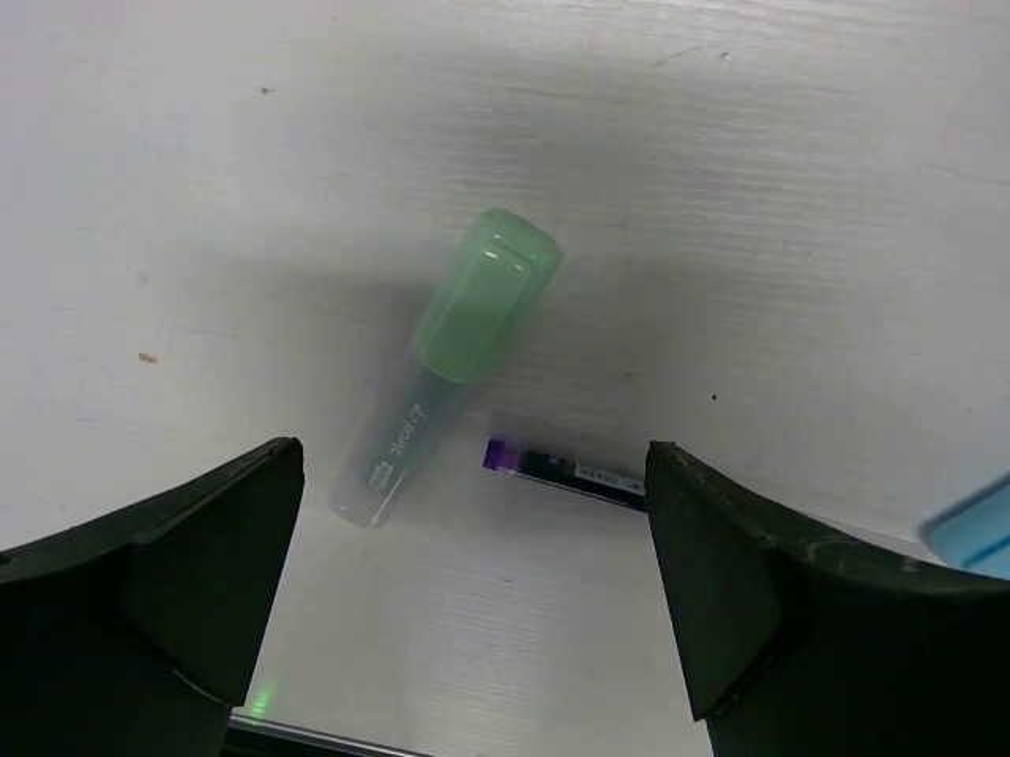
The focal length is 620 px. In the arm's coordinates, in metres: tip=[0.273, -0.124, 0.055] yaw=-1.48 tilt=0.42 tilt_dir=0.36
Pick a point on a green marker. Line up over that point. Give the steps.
Green marker: at (507, 261)
Spot straight below the gripper: (493, 374)
Error right in the image ≈ 0.006 m
Error up in the image ≈ 0.040 m
Image right, in the arm's axes = (cos(yaw), sin(yaw)) = (cos(-1.48), sin(-1.48)) = (0.091, -0.996)
Image up, in the arm's axes = (-sin(yaw), cos(yaw)) = (0.996, 0.091)
Move = error right × image right + error up × image up = 0.006 × (0.091, -0.996) + 0.040 × (0.996, 0.091) = (0.040, -0.002) m
New position = tip + move = (0.273, -0.124) + (0.040, -0.002) = (0.313, -0.126) m
Distance to move = √(0.040² + (-0.002)²) = 0.040 m
Lined up before the move (within 0.02 m)? 0.040 ≥ 0.02, so no
